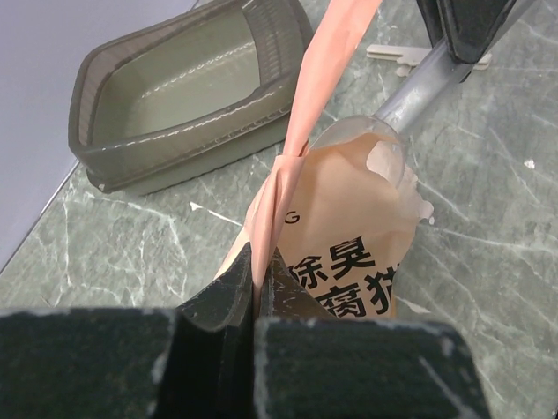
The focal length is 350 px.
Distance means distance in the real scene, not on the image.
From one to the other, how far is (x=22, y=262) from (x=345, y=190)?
609mm

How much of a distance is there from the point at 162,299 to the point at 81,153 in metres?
0.207

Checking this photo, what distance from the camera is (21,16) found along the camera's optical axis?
20.05 inches

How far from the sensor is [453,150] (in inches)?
14.38

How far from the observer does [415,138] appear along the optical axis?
0.388 meters

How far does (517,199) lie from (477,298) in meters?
0.103

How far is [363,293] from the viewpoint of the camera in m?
0.182

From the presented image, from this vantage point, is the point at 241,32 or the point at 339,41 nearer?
the point at 339,41

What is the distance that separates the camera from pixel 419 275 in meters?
0.326

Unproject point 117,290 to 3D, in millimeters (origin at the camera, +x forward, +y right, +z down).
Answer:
(458, -216, 108)

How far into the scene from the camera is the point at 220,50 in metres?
0.571

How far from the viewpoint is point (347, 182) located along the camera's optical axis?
0.158m

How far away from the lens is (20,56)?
524 millimetres

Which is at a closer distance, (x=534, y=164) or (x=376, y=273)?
(x=376, y=273)

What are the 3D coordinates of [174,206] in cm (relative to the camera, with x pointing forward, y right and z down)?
(48.2, -14.7, -0.4)

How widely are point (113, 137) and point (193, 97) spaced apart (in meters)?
0.141

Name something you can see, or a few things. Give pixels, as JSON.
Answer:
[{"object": "clear plastic scoop", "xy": [420, 90]}]

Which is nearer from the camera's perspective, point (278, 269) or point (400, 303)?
point (278, 269)
